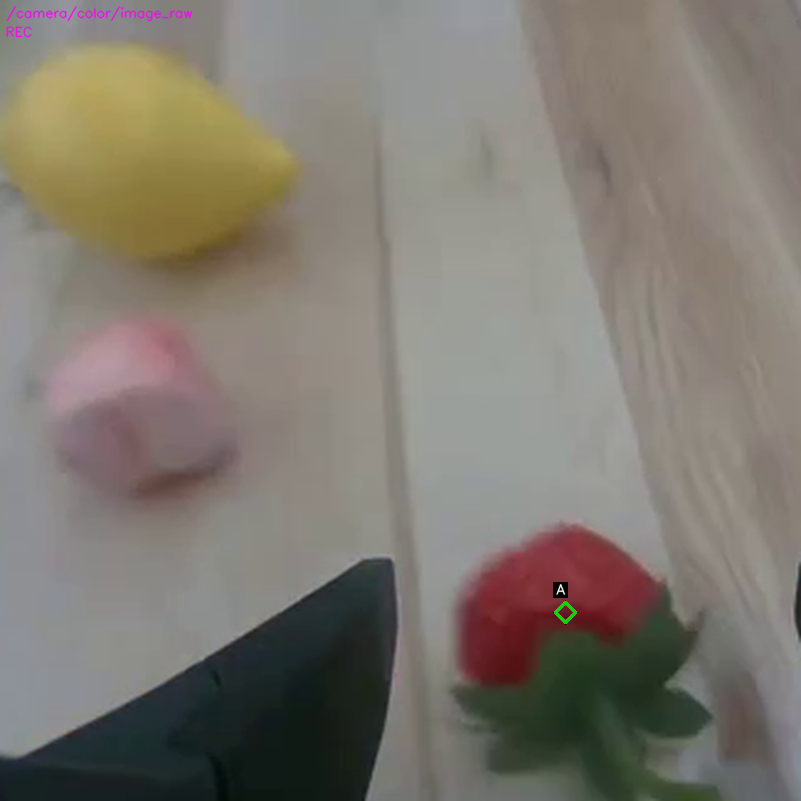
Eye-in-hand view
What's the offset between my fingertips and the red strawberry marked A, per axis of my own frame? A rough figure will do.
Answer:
5 mm to the left, 0 mm down and 6 mm back to reach the red strawberry marked A.
